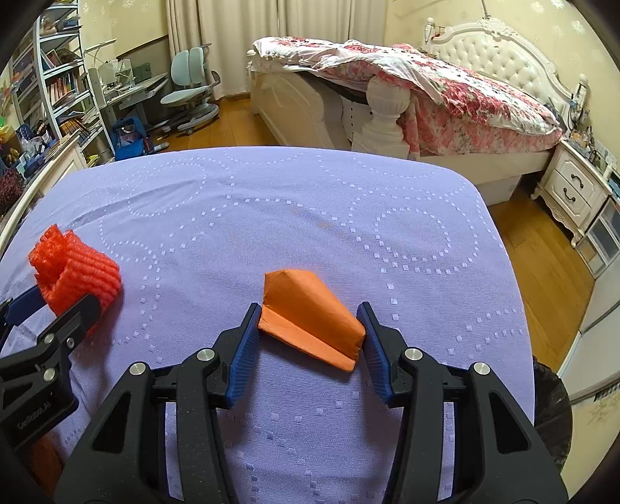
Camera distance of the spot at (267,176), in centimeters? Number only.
20.4

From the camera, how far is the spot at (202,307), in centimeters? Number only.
12.7

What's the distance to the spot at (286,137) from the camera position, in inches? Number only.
48.2

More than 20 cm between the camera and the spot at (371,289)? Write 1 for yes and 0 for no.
0

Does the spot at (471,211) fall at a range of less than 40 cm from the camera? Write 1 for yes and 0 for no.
1

